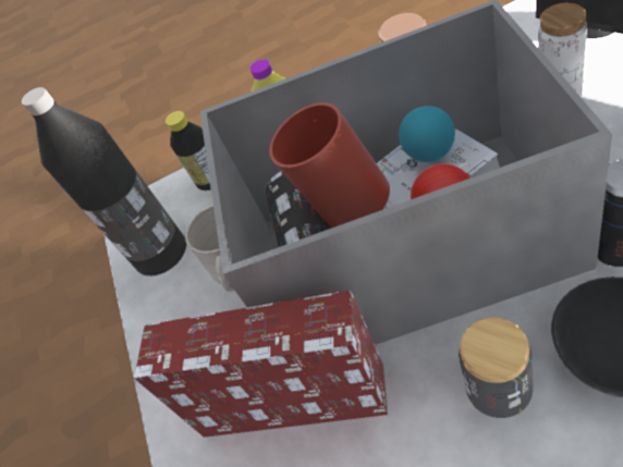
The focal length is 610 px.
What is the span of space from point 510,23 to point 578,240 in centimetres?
25.5

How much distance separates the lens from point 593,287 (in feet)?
2.159

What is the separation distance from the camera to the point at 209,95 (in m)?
2.266

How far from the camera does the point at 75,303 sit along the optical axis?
180.8cm

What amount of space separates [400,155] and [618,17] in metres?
0.355

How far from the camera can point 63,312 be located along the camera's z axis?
179.8cm

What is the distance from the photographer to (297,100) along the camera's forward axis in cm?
75.7

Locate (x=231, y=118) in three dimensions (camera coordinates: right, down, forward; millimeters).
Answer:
(-99, -143, 756)

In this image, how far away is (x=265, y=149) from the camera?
0.804 metres

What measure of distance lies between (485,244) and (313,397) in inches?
9.48

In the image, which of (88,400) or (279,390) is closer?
(279,390)

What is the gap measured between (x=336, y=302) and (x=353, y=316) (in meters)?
0.022

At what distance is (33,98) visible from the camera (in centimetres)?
69.9

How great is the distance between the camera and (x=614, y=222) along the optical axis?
25.32 inches

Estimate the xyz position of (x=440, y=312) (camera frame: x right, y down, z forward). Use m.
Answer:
(0.151, 0.093, 0.711)

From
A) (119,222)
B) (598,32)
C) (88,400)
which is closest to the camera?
(119,222)

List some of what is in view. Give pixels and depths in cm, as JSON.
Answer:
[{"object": "bottle", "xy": [190, 148], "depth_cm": 91.8}, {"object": "jar", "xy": [497, 367], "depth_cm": 56.9}, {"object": "ball", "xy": [427, 134], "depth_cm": 69.5}, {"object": "bowl", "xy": [614, 335], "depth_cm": 65.3}]

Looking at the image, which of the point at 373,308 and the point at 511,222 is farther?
the point at 373,308
